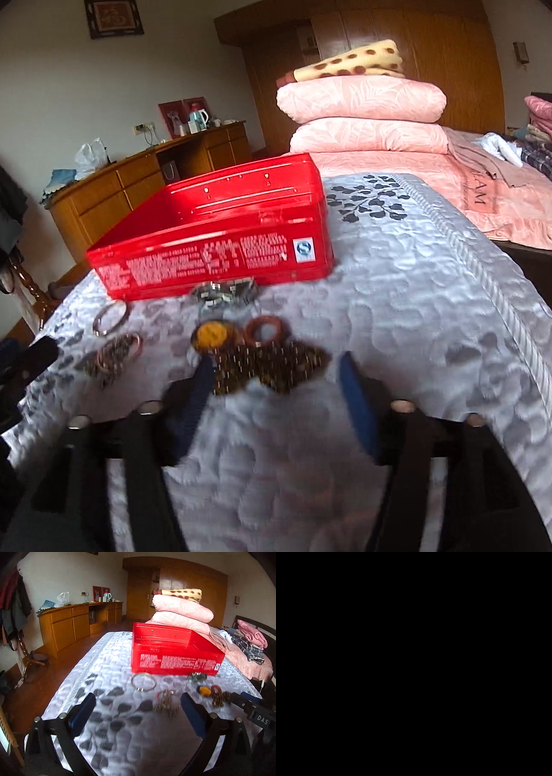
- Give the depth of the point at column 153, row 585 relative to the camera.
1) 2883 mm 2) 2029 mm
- 1
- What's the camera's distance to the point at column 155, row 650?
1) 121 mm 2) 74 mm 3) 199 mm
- 3
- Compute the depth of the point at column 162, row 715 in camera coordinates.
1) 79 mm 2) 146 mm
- 2
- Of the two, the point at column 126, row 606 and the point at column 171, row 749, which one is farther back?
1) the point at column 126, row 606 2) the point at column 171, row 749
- 1
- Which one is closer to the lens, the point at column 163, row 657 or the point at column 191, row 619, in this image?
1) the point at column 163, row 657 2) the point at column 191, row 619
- 1
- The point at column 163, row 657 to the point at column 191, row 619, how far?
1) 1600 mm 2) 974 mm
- 2
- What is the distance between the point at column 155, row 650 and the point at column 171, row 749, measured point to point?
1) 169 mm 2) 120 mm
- 1
